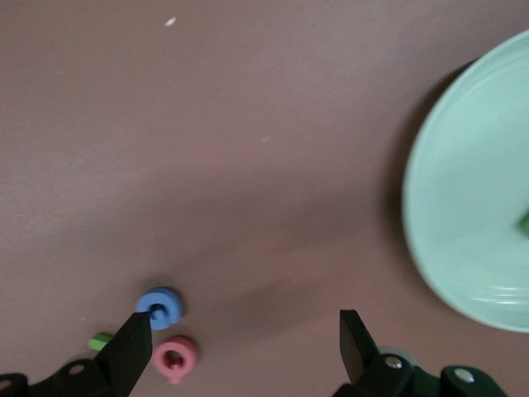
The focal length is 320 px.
1. Gripper needs to go left or right to reach the pale green plate at (467, 171)?
right
2. gripper pushed 0.03 m where it points... still short of the pale green plate at (467, 171)?
Yes
